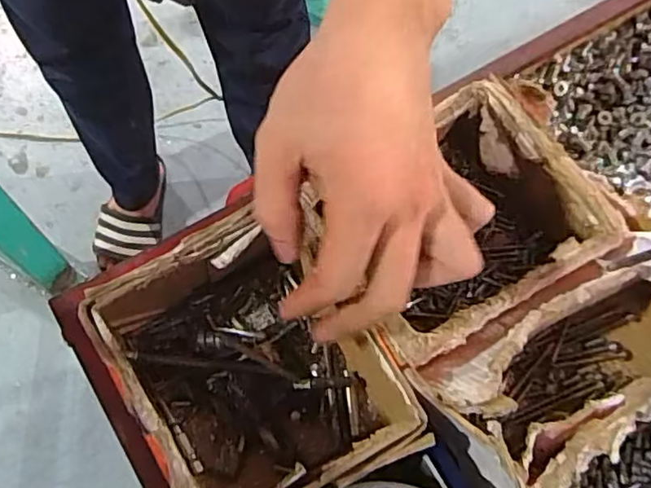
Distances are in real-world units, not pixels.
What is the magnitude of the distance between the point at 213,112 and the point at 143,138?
0.889ft

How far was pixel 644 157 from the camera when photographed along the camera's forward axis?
438 millimetres

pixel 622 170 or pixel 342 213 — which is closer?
pixel 342 213

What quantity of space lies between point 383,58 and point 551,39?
0.190 m

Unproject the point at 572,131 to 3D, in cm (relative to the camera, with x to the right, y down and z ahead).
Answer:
(16.2, -7.4, 43.6)

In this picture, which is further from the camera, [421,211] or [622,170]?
[622,170]

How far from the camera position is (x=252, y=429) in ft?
1.166

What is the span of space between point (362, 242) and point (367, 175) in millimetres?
30

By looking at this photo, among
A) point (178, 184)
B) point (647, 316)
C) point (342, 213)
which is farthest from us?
point (178, 184)

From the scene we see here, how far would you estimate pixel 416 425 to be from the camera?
307mm

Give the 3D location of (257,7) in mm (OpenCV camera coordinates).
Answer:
(-77, -255, 668)

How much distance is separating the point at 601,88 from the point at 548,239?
0.426ft

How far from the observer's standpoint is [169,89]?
3.826 ft

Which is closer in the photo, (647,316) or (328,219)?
(328,219)

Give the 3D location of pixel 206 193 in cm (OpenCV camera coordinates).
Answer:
(-22.4, -9.2, 110.8)

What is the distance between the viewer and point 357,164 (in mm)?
267

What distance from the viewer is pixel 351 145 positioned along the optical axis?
26.9cm

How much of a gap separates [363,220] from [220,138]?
938 millimetres

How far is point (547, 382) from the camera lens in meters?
0.387

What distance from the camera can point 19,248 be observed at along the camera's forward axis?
0.806m

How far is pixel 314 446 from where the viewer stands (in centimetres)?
35.5

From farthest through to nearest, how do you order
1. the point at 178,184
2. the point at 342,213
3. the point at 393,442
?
the point at 178,184, the point at 393,442, the point at 342,213

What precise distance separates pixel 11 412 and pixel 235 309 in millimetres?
771
